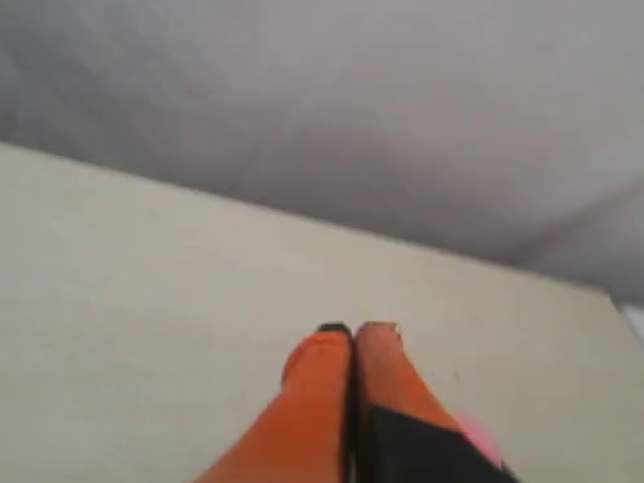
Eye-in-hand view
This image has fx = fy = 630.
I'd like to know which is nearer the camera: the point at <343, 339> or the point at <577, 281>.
The point at <343, 339>.

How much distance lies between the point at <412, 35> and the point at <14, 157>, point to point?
0.400 meters.

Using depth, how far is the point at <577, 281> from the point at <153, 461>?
0.811 meters.

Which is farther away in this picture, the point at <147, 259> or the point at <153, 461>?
The point at <147, 259>.

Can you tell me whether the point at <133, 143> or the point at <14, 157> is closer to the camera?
The point at <14, 157>.

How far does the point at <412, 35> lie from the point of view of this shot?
0.660 meters.

